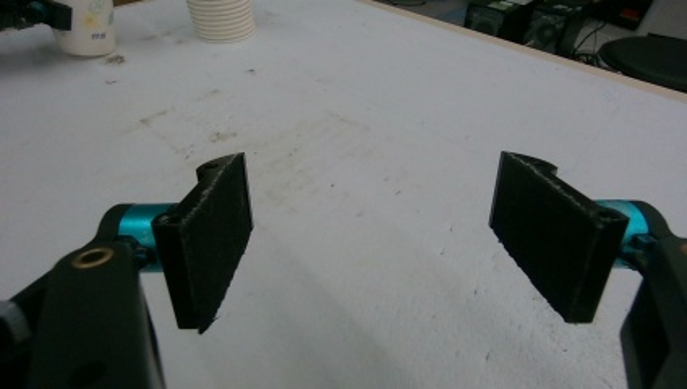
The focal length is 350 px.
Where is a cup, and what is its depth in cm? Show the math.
Location: (222, 20)
Edges: (193, 21), (253, 21)
Size in pixels = 253 - 193 = 60 px
True size: about 6.8 cm
Depth = focal length * true size / size in pixels = 350 * 6.8 / 60 = 39.7 cm
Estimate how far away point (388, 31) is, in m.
0.441
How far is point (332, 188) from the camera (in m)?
0.238
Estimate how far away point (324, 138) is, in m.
0.278
